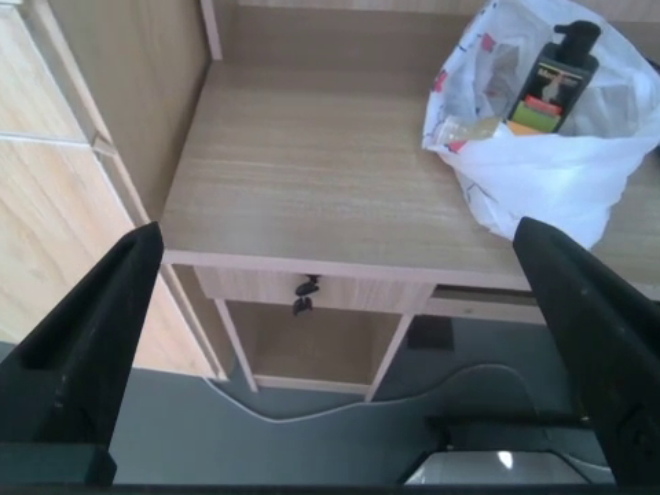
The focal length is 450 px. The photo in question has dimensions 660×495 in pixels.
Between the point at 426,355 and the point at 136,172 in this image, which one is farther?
the point at 426,355

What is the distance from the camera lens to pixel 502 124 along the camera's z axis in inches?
18.76

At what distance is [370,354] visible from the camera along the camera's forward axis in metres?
1.013

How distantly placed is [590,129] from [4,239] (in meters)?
0.747

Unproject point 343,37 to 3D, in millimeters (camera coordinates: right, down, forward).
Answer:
(16, -306, 681)

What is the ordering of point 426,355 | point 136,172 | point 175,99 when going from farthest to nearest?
point 426,355, point 175,99, point 136,172

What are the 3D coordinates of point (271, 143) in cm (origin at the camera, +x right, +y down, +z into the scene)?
(-7.4, -12.5, 55.5)

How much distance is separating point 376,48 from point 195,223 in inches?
14.95

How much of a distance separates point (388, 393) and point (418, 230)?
2.286 feet

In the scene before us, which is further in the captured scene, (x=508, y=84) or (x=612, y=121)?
(x=508, y=84)

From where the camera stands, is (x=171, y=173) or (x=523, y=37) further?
(x=523, y=37)

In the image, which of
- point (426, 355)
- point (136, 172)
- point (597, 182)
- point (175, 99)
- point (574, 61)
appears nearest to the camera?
point (597, 182)

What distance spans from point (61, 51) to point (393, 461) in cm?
97.5

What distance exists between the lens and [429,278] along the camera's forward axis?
48.1 cm

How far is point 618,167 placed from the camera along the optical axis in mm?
412

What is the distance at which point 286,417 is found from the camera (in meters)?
1.046

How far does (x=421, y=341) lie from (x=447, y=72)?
770mm

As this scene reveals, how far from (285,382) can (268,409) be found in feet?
0.296

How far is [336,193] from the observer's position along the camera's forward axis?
0.519 meters

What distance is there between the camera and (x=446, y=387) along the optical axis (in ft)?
3.632

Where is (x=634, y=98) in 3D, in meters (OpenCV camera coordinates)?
(0.344, -0.169, 0.556)

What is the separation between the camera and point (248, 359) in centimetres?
88.2

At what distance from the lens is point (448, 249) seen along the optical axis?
48.6cm
